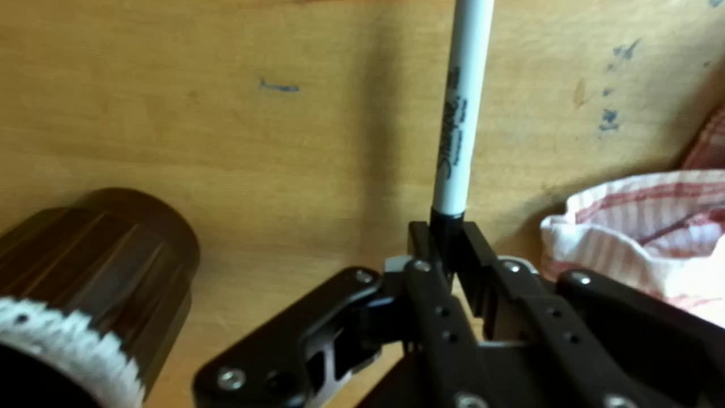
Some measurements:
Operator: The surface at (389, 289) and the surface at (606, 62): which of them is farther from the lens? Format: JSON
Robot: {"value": "surface at (606, 62)"}
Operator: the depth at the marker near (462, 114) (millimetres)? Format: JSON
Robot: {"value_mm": 138}
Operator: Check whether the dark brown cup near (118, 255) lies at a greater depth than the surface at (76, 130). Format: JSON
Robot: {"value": false}
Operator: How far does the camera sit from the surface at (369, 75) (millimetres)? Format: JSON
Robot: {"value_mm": 153}
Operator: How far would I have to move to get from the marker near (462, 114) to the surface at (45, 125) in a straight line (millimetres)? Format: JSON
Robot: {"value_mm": 158}
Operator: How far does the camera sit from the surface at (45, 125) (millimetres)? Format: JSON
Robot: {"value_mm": 162}
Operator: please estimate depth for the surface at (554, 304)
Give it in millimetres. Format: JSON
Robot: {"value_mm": 101}
